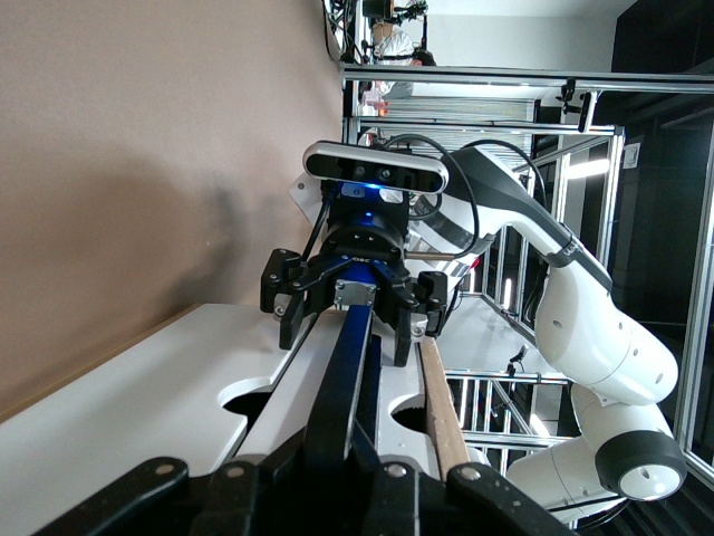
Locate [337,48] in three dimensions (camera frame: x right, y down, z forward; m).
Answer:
(-0.066, -0.643, 1.235)

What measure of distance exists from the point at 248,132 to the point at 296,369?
14.65 inches

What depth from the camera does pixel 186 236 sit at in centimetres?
36.7

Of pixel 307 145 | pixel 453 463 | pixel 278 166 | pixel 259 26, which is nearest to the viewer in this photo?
pixel 453 463

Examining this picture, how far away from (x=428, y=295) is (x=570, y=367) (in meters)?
0.33

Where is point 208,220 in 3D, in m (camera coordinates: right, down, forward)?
(-0.145, -0.050, 0.410)

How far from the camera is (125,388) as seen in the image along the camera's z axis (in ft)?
0.71

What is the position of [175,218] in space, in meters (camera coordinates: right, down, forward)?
(-0.149, -0.044, 0.348)

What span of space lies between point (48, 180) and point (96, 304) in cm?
7.6

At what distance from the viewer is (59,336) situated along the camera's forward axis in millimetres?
227

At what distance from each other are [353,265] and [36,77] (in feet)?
0.66

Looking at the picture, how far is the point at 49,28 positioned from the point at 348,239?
0.659ft

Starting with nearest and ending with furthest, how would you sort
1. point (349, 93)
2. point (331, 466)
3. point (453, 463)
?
point (331, 466) → point (453, 463) → point (349, 93)

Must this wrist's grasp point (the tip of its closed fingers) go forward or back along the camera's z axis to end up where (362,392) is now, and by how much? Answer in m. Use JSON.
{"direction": "forward", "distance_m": 0.037}

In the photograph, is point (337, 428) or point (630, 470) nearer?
point (337, 428)

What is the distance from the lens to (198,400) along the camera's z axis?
0.674 feet

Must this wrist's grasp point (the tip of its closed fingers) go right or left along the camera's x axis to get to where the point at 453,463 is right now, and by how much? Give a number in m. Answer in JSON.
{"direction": "right", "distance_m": 0.045}

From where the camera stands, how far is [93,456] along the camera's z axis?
0.16m

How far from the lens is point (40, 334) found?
21.4cm

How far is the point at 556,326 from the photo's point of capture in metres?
0.52

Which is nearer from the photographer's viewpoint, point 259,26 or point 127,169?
point 127,169

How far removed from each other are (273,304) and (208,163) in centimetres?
19.1

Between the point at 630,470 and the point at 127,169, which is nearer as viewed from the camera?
the point at 127,169

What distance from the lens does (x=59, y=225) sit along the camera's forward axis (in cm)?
22.3

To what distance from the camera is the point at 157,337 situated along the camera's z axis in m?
0.29

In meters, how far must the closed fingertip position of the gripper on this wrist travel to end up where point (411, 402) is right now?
0.06

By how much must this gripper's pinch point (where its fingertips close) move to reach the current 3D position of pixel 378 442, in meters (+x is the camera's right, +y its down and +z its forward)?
(0.017, 0.004, 0.005)
